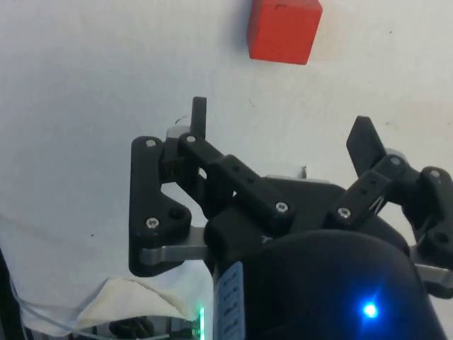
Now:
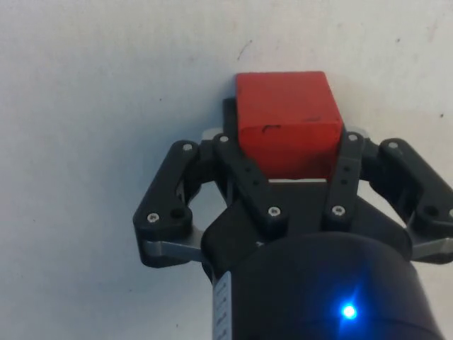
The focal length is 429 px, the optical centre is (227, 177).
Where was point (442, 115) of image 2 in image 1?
[391, 32]
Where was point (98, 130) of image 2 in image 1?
[165, 17]
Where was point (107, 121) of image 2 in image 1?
[173, 11]
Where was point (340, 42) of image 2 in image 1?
out of view
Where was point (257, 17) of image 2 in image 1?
out of view
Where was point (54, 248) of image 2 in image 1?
[107, 119]
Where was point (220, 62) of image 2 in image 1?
out of view
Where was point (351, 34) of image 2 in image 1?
out of view
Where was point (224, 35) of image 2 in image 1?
out of view
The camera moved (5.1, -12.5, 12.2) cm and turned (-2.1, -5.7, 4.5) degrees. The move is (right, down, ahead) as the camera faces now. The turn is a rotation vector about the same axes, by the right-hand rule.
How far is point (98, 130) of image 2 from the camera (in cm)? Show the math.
In image 1: (165, 17)
Lens distortion: small
Without the rotation = (165, 17) rotated by (2.1, 5.7, -4.5) degrees = (195, 4)
Disparity in y = 4 - 130 = -126 px
Pixels from centre = 4 - 177 = -173 px
Depth = (focal length · move down - pixels from centre · move ahead) / disparity = (429 · (-12.5) - (-173) · 12.2) / (-126) = (-5362.5 - (-2110.6)) / (-126) = -3251.9 / (-126) = 25.8 cm
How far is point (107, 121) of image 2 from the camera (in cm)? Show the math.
In image 1: (173, 11)
Lens distortion: small
Without the rotation = (173, 11) rotated by (2.1, 5.7, -4.5) degrees = (202, -3)
Disparity in y = -3 - 121 = -124 px
Pixels from centre = -3 - 177 = -180 px
Depth = (focal length · move down - pixels from centre · move ahead) / disparity = (429 · (-12.5) - (-180) · 12.2) / (-124) = (-5362.5 - (-2196)) / (-124) = -3166.5 / (-124) = 25.5 cm
